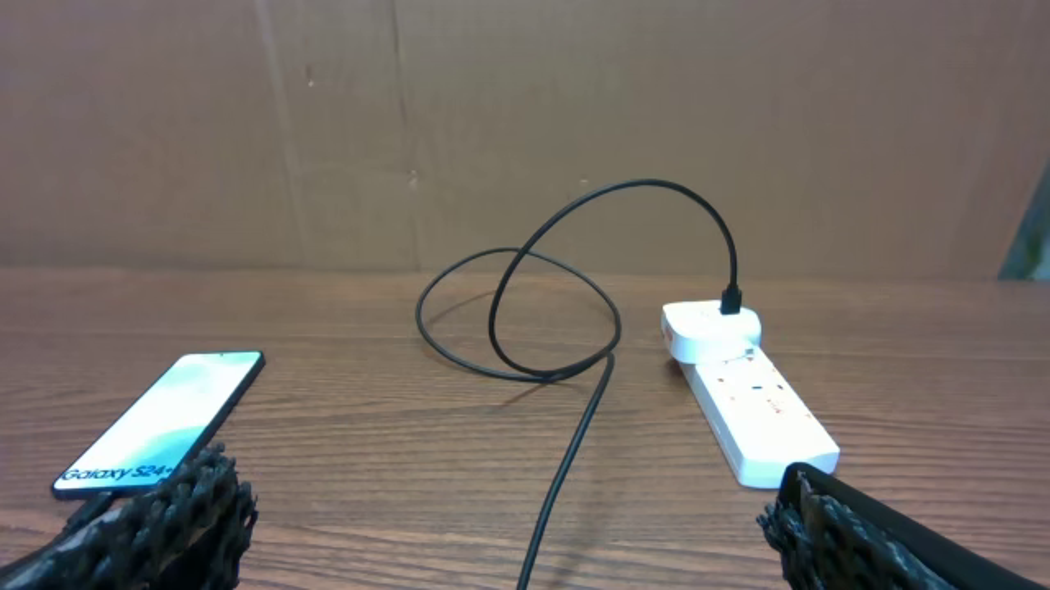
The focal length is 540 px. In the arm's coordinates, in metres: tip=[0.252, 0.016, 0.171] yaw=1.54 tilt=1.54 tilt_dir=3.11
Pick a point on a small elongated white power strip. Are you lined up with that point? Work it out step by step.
Small elongated white power strip: at (771, 435)
Going straight down, the gripper lands: below the image
Error right in the image ≈ 0.155 m
Error up in the image ≈ 0.191 m
Image right, in the arm's axes = (cos(yaw), sin(yaw)) = (cos(1.54), sin(1.54)) = (0.031, 1.000)
Image up, in the arm's axes = (-sin(yaw), cos(yaw)) = (-1.000, 0.031)
Move = error right × image right + error up × image up = 0.155 × (0.031, 1.000) + 0.191 × (-1.000, 0.031) = (-0.186, 0.161) m
Goal = tip + move = (0.252, 0.016) + (-0.186, 0.161) = (0.066, 0.177) m
Distance to move = √((-0.186)² + 0.161²) = 0.246 m
Lined up (within 0.02 m)? 0.246 ≥ 0.02, so no
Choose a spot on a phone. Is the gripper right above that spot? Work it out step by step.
Phone: at (173, 418)
Going straight down, the gripper lands: below the image
Error right in the image ≈ -0.259 m
Error up in the image ≈ 0.237 m
Image right, in the arm's axes = (cos(yaw), sin(yaw)) = (cos(1.54), sin(1.54)) = (0.031, 1.000)
Image up, in the arm's axes = (-sin(yaw), cos(yaw)) = (-1.000, 0.031)
Move = error right × image right + error up × image up = -0.259 × (0.031, 1.000) + 0.237 × (-1.000, 0.031) = (-0.245, -0.252) m
Goal = tip + move = (0.252, 0.016) + (-0.245, -0.252) = (0.007, -0.236) m
Distance to move = √((-0.245)² + (-0.252)²) = 0.351 m
Lined up (within 0.02 m)? 0.351 ≥ 0.02, so no
